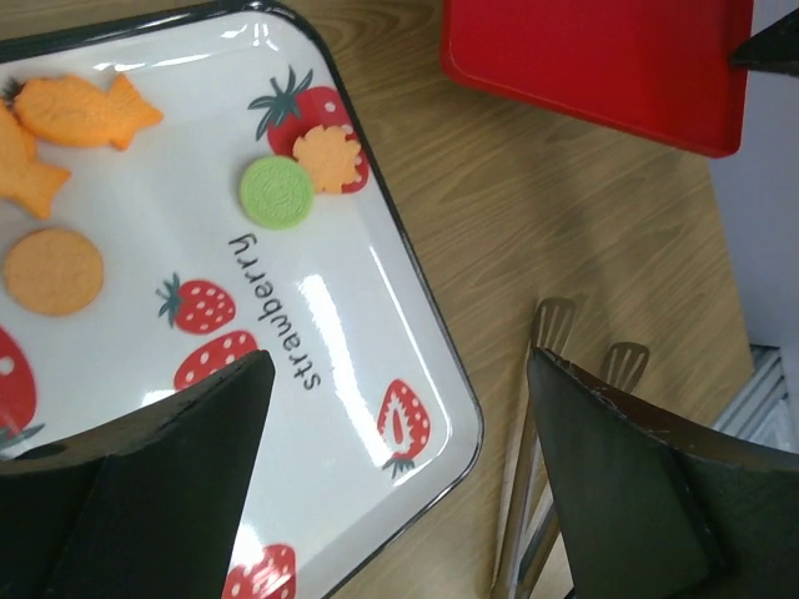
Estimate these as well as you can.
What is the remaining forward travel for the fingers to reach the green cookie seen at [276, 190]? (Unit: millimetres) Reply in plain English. Moving straight along its axis, the tool tip reaches the level of the green cookie seen at [276, 190] after 158 millimeters.
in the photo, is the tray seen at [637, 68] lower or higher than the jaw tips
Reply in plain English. The tray seen at [637, 68] is higher in the photo.
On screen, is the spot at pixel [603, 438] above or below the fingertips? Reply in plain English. The spot at pixel [603, 438] appears below the fingertips in the photo.
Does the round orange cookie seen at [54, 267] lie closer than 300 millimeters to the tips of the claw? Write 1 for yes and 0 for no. 1
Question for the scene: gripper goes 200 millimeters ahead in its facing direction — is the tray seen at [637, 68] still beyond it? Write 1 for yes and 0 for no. 1
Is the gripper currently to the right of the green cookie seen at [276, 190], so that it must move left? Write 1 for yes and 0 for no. 1
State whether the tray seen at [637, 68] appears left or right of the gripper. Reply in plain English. For alignment with the tray seen at [637, 68], the direction of travel is right.
